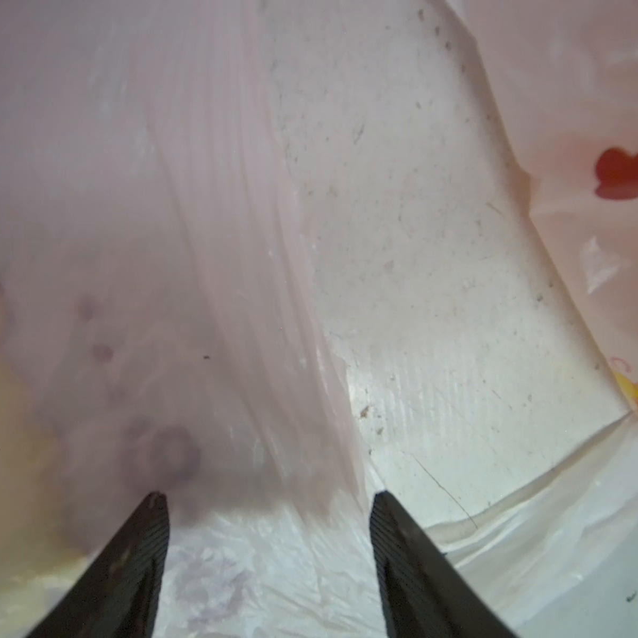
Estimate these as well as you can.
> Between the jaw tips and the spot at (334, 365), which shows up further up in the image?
The spot at (334, 365).
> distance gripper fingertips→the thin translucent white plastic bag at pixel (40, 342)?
71mm.
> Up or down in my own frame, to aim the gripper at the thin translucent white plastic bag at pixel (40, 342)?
Up.
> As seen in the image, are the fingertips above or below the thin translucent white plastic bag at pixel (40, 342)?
Below.
